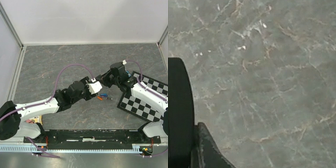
what depth is the slim black remote control seen at [173, 103] at
11.8cm
i need the depth for point [322, 73]
28.4cm
Does point [293, 142] lie beyond 20cm of the camera?
Yes
Find the depth of point [265, 167].
35.5cm
Could you check if point [247, 92] is closer to the camera than 60cm?
Yes
Relative to the camera, is point [275, 4] farther off than point [244, 119]?
No
From this vantage point, how far off is point [248, 25]?
31.9cm
How far from point [293, 142] is the slim black remote control seen at [173, 103]?
21.6cm
